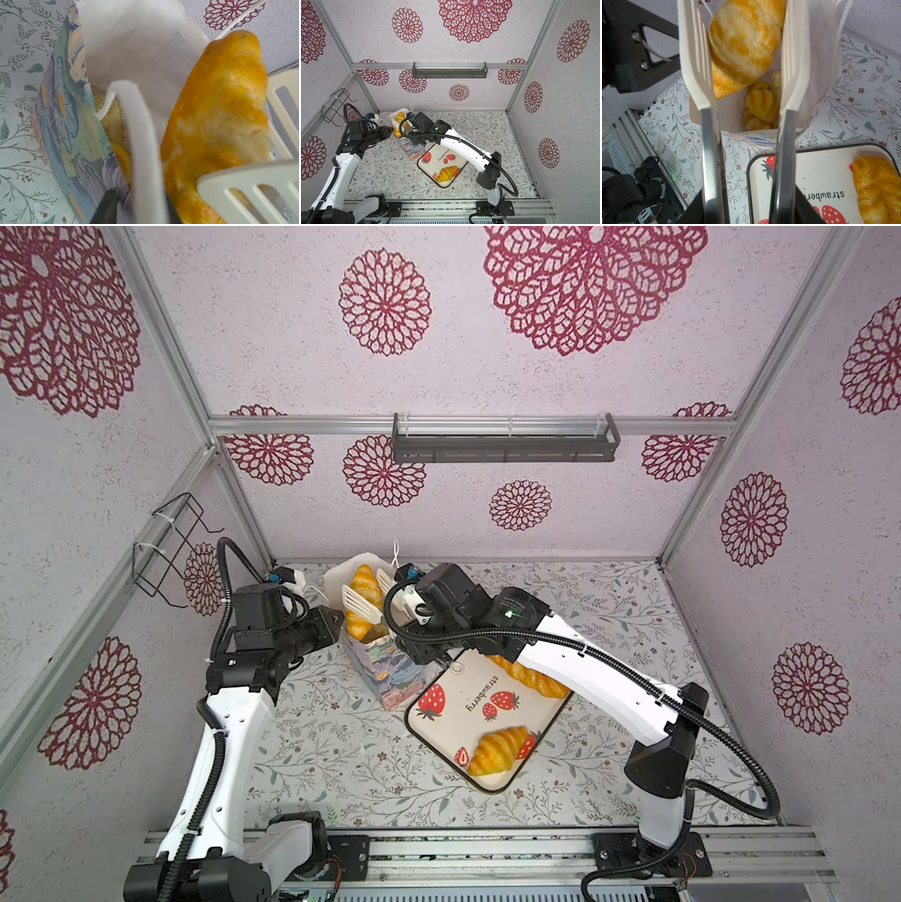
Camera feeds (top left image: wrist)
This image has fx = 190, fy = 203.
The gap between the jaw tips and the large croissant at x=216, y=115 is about six centimetres.
